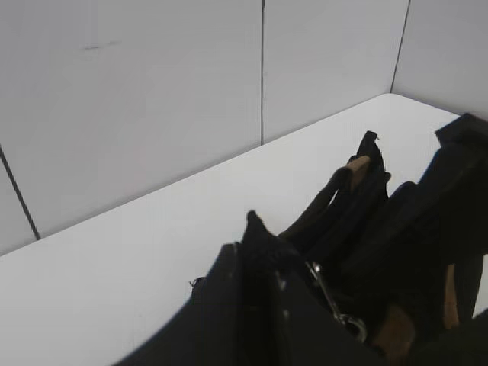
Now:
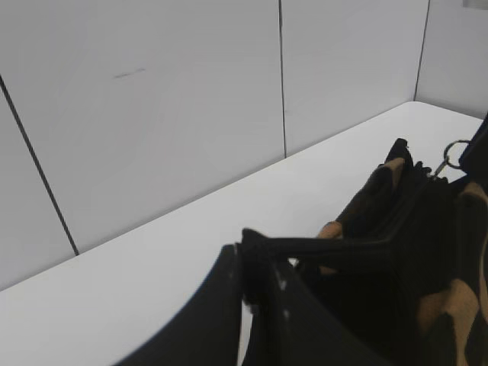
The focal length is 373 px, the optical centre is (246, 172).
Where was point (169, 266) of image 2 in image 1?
[137, 254]
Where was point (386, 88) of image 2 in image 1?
[364, 78]
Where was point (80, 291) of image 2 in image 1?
[40, 278]
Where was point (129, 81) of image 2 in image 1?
[98, 56]
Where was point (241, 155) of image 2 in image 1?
[216, 140]
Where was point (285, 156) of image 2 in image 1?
[261, 143]
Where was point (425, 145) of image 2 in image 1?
[400, 138]
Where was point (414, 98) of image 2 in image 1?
[391, 90]
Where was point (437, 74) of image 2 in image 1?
[414, 67]
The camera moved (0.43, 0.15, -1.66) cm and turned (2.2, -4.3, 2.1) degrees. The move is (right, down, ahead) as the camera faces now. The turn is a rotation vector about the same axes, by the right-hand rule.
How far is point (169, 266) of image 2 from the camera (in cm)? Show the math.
Same point in image 1: (137, 254)
Lens distortion: small
With the camera's turn undone = (137, 254) rotated by (-2.2, 4.3, -2.1) degrees = (169, 271)
Shift in y = 271 − 266 = 5 px, too small to triangulate
Depth by eye ≈ 49.1 cm
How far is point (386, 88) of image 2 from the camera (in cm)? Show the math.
Same point in image 1: (364, 78)
Lens distortion: small
With the camera's turn undone = (364, 78) rotated by (-2.2, 4.3, -2.1) degrees = (391, 86)
Shift in x = 391 − 386 = 5 px, too small to triangulate
Depth by eye ≈ 75.3 cm
